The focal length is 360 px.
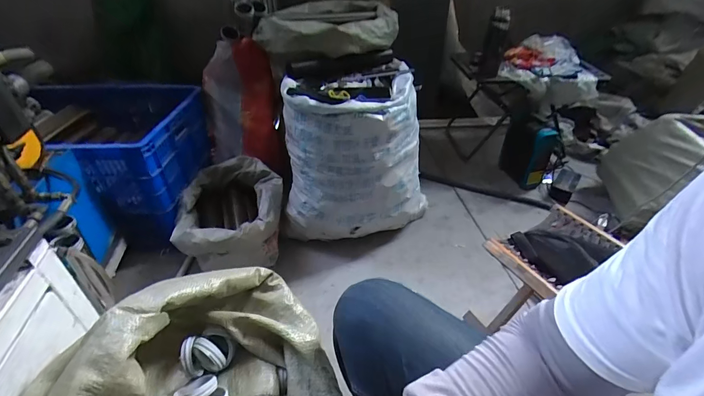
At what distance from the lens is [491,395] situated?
1.038 ft

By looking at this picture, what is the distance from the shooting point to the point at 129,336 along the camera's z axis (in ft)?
1.426

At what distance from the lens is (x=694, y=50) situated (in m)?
1.652

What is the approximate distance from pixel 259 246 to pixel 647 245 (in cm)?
98.4

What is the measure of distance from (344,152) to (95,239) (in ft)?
2.580

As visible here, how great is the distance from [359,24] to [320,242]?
69.1 cm

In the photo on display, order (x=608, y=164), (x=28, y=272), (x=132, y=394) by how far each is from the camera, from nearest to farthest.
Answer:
1. (x=132, y=394)
2. (x=28, y=272)
3. (x=608, y=164)

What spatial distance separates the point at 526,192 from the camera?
1.378m

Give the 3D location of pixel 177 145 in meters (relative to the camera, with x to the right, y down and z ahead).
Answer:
(-0.581, -0.176, 1.203)

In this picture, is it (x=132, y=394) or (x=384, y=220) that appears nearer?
(x=132, y=394)

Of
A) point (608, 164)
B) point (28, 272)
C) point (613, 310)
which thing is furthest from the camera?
point (608, 164)

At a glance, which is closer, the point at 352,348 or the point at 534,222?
the point at 352,348

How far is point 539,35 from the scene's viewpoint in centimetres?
133.7

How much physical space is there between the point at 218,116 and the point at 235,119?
59 millimetres

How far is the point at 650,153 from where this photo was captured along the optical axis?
1.150m

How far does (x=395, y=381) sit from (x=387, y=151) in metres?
0.653

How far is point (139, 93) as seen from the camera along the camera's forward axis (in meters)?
1.459

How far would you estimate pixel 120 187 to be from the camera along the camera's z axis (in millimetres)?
1069

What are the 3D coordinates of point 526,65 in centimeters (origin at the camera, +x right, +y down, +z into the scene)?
(63.1, -48.0, 129.9)

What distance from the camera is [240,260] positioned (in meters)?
1.046

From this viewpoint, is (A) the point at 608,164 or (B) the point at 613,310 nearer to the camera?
(B) the point at 613,310

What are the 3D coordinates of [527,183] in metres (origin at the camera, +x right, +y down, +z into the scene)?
(0.669, -0.056, 1.370)

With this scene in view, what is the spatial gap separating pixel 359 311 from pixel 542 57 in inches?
50.54
